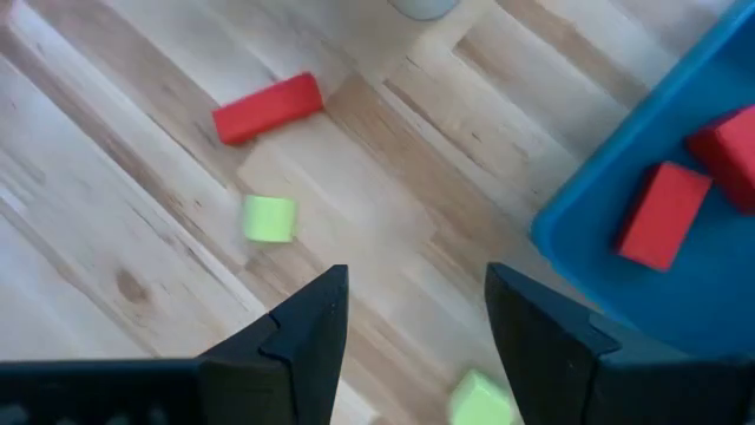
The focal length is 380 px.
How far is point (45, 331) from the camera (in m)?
0.305
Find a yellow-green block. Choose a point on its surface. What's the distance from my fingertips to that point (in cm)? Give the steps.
Where the fingertips would meet: pixel (422, 279), depth ≈ 10.9 cm
Yellow-green block: pixel (268, 211), depth ≈ 26.2 cm
Forward = object depth - fingertip depth = 26.2 - 10.9 = 15.3 cm
Right of the fingertips ≈ -9.1 cm
Down from the fingertips ≈ -2.0 cm
Total distance = √(forward² + right² + down²) = √(15.3² + (-9.1)² + (-2.0)²) = 17.9 cm
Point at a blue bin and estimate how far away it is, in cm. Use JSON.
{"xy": [688, 305], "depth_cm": 24.6}
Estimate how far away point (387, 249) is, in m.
0.271
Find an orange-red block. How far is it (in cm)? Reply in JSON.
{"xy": [722, 145], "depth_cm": 21.4}
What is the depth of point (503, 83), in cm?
26.0
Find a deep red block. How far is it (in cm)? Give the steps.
Location: (289, 100)
Edges: (217, 130), (317, 89)
Size in the image = √((317 - 217)² + (130 - 89)²) = 108 px
Actual size ≈ 7.7 cm
Distance = focal length × actual size / size in the image = 380 × 7.7 / 108 = 27.1 cm
